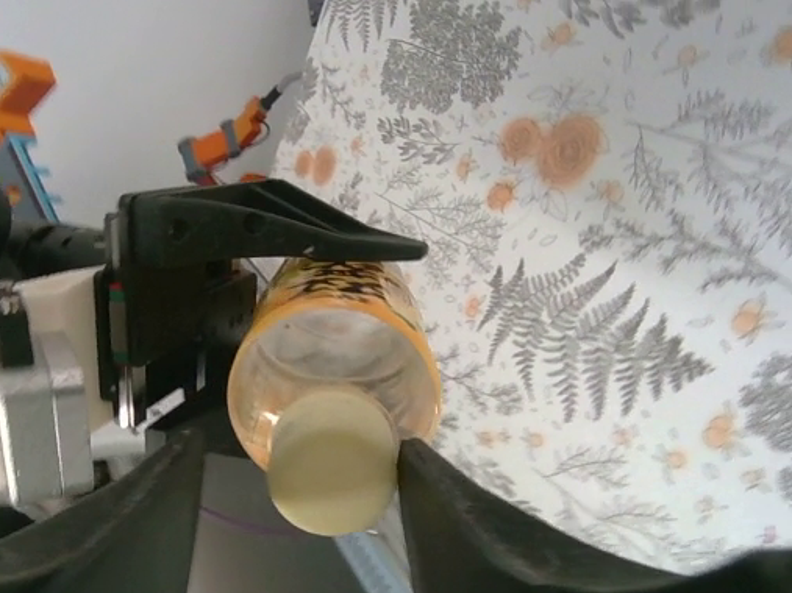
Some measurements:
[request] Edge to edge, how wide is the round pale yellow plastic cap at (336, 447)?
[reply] 0.029 meters
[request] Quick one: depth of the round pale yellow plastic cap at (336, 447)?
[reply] 0.137 meters
